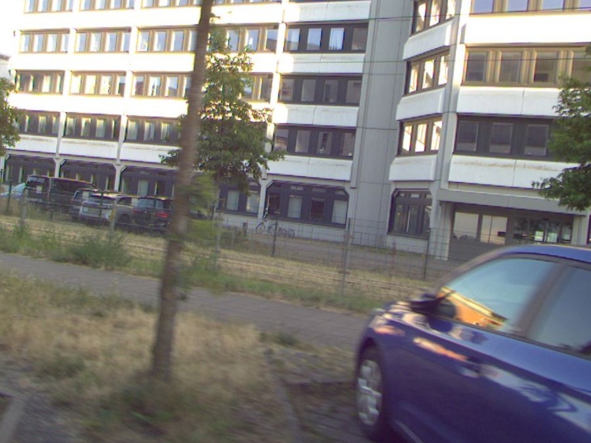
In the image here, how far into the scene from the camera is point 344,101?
4025 cm

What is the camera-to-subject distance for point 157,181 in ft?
150

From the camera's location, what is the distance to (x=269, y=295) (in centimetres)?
981

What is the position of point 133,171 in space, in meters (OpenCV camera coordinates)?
(-11.80, -3.50, 46.30)

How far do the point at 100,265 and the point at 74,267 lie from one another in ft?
1.46

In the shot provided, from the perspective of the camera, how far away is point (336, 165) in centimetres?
3984

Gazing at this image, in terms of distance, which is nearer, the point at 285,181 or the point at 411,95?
the point at 411,95

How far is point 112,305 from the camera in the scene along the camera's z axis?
7364mm

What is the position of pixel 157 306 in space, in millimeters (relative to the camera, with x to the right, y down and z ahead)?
(-1615, 950, 7416)

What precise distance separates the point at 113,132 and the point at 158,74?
5640 mm

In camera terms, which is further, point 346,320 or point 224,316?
point 346,320

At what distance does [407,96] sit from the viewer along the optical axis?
3493 cm

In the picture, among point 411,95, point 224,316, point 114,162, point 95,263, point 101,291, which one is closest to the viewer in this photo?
point 224,316

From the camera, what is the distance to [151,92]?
1822 inches

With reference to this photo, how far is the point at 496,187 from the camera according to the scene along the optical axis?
30.4 metres

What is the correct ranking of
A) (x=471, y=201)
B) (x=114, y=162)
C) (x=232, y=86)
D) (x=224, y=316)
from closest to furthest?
(x=224, y=316) → (x=232, y=86) → (x=471, y=201) → (x=114, y=162)

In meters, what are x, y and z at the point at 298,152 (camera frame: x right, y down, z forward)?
(0.09, -4.25, 41.38)

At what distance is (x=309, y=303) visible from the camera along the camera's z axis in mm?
9503

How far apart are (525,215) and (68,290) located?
26.3 metres

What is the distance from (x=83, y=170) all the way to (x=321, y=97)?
1956 centimetres

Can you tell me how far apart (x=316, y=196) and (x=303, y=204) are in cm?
102

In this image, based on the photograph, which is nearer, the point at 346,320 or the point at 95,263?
the point at 346,320

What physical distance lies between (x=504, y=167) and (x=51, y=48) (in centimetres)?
3738
